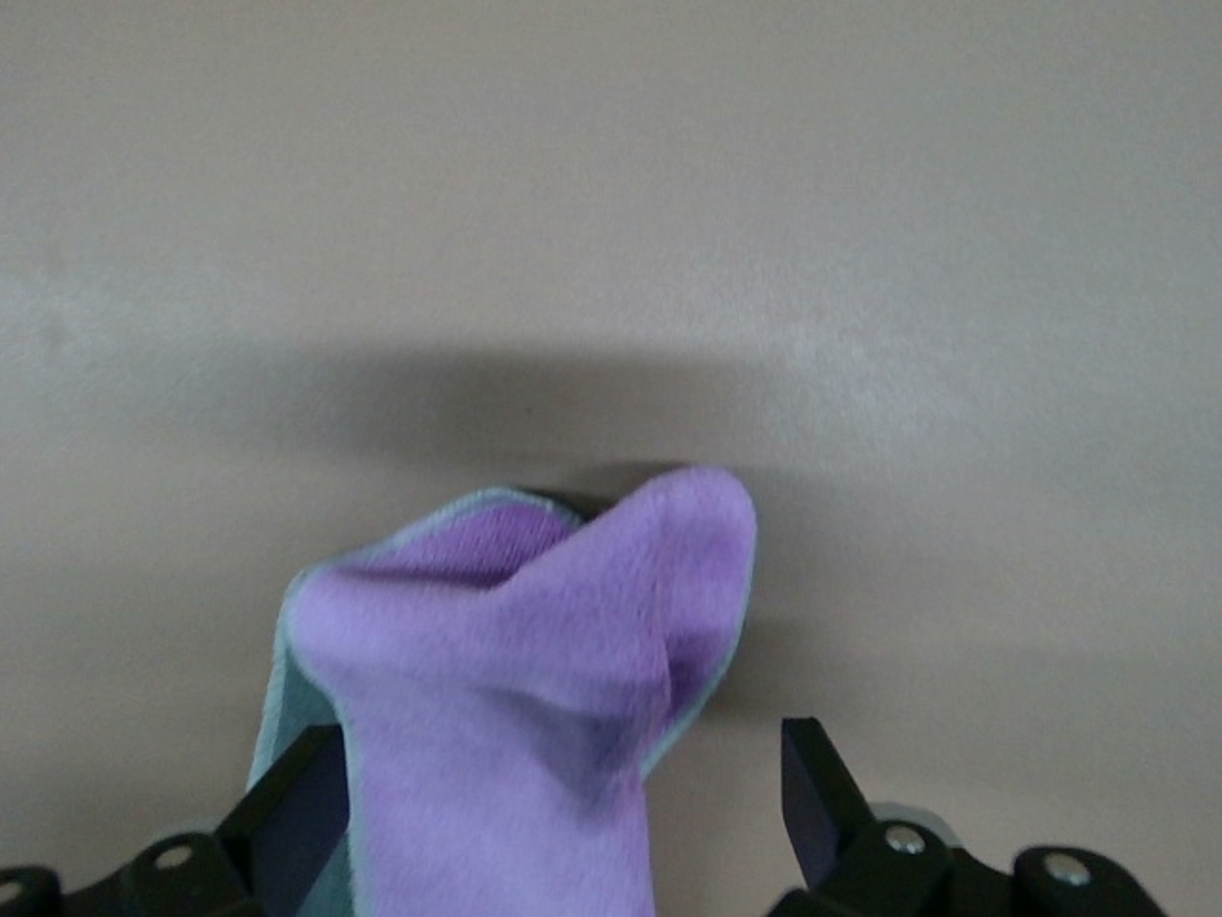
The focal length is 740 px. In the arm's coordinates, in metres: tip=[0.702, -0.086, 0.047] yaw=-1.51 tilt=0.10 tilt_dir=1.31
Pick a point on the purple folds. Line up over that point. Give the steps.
Purple folds: pixel (518, 707)
Spot straight below the gripper: (578, 697)
Error right in the picture ≈ -0.017 m
Error up in the picture ≈ -0.007 m
Picture right, in the arm's axes = (cos(yaw), sin(yaw)) = (cos(-1.51), sin(-1.51)) = (0.061, -0.998)
Picture up, in the arm's axes = (-sin(yaw), cos(yaw)) = (0.998, 0.061)
Move = error right × picture right + error up × picture up = -0.017 × (0.061, -0.998) + (-0.007) × (0.998, 0.061) = (-0.008, 0.017) m
New position = tip + move = (0.702, -0.086) + (-0.008, 0.017) = (0.694, -0.069) m
Length of the move = √((-0.008)² + 0.017²) = 0.019 m
Lined up before moving (within 0.02 m)? 0.019 < 0.02, so yes
